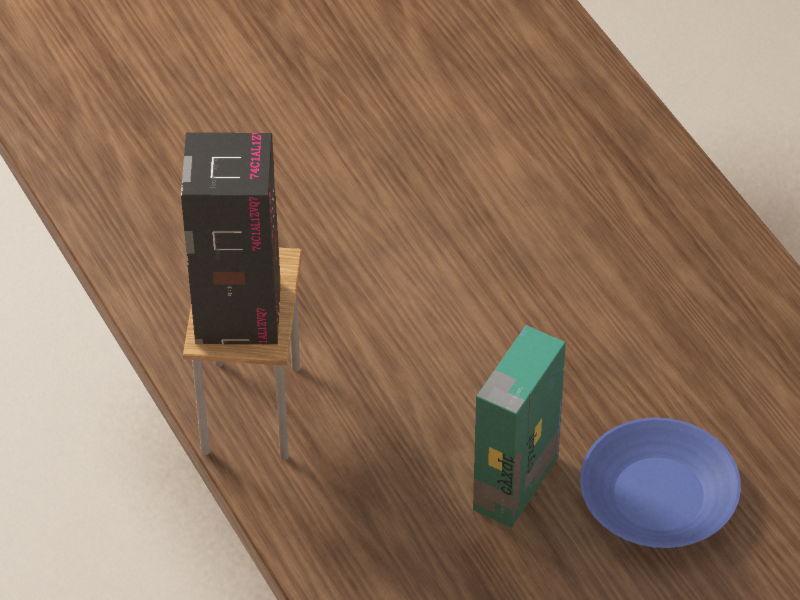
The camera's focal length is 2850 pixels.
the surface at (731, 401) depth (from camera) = 2.69 m
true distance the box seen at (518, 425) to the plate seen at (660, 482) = 0.20 m
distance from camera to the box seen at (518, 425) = 2.49 m
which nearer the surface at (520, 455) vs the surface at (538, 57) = The surface at (520, 455)
